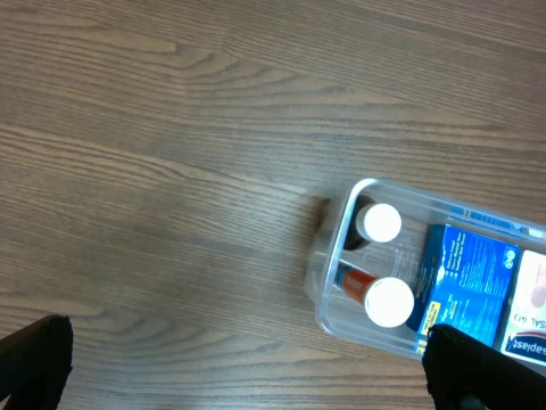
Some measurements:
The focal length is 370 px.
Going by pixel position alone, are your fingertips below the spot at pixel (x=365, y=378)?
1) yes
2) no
2
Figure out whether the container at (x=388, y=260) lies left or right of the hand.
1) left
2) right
2
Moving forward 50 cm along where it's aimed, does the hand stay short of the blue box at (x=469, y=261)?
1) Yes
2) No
2
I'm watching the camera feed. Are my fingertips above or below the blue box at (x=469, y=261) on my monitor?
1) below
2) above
1
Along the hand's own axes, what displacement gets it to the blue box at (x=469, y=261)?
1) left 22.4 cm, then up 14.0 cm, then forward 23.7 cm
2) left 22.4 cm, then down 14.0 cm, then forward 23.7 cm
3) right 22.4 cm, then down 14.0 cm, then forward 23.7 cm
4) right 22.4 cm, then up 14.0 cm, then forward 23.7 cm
3
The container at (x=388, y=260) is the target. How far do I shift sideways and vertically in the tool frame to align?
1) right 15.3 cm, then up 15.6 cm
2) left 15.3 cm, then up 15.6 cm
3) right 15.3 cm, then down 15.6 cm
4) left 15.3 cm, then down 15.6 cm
3
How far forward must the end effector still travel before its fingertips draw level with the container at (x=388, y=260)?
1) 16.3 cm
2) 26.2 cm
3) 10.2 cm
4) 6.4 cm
2
